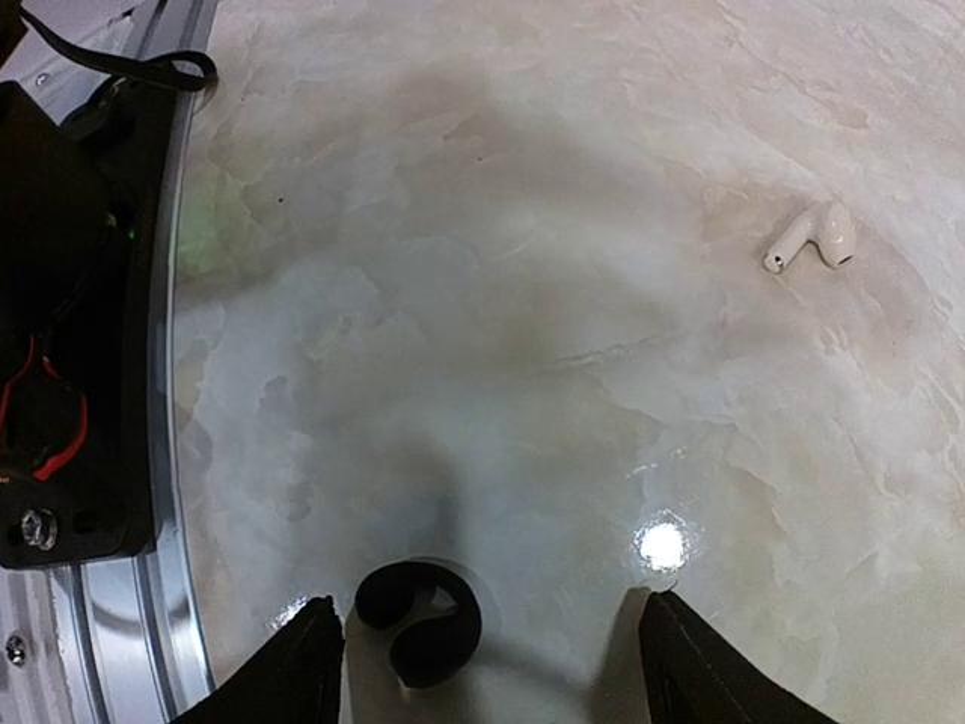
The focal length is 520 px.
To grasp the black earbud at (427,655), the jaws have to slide left.
